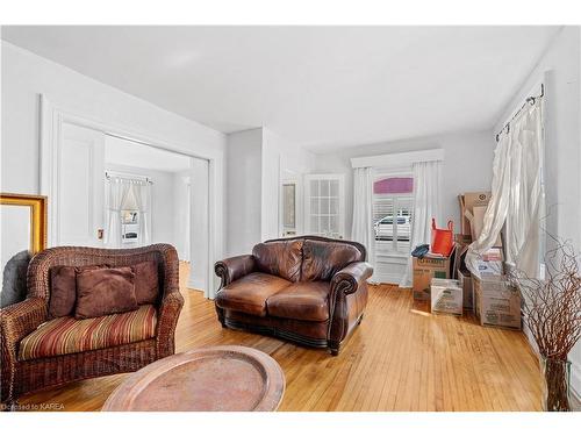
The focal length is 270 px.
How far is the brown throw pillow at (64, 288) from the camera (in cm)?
184.9
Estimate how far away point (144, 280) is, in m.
2.145
